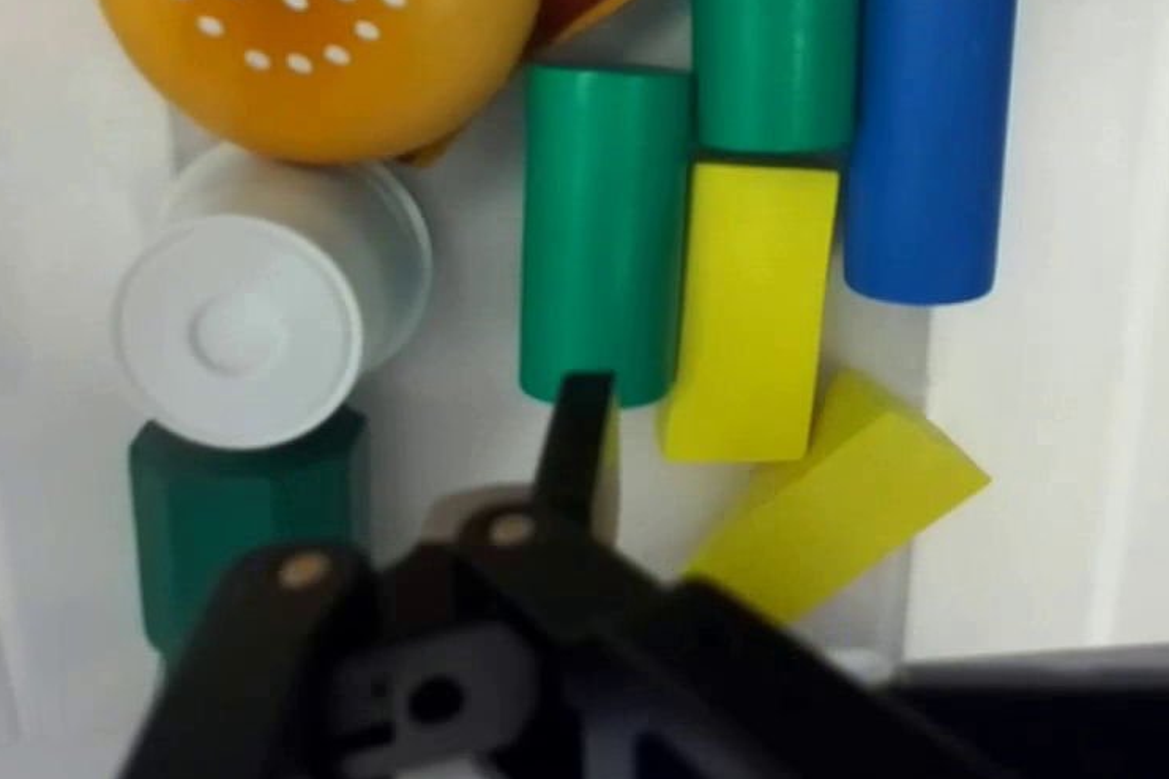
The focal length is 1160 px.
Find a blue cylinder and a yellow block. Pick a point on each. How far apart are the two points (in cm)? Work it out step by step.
Blue cylinder: pixel (926, 164), depth ≈ 20.6 cm
Yellow block: pixel (758, 243), depth ≈ 21.4 cm
Difference in the image plane ≈ 3.3 cm
Depth difference = 21.4 - 20.6 = 0.8 cm
Distance = √(difference in the image plane² + depth difference²) = √(3.3² + 0.8²) = 3.4 cm
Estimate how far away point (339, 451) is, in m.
0.200
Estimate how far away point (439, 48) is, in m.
0.180
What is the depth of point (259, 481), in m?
0.190
